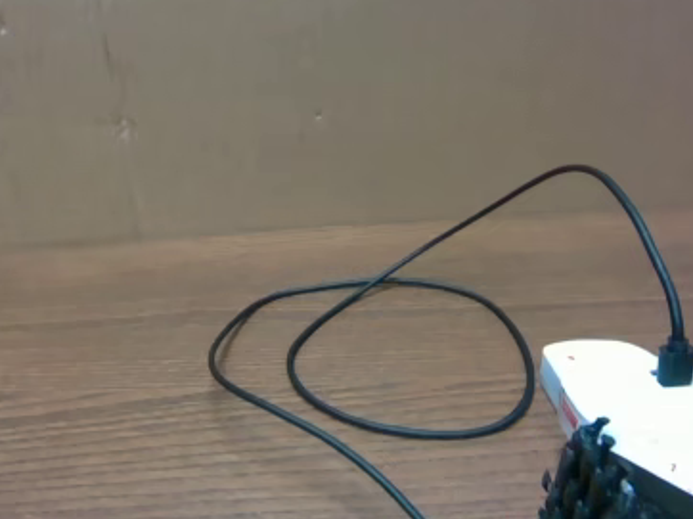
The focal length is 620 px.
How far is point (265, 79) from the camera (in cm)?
56.8
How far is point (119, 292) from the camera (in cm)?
54.4
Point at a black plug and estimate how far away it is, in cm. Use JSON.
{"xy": [674, 368], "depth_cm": 28.8}
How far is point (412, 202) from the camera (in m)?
0.601
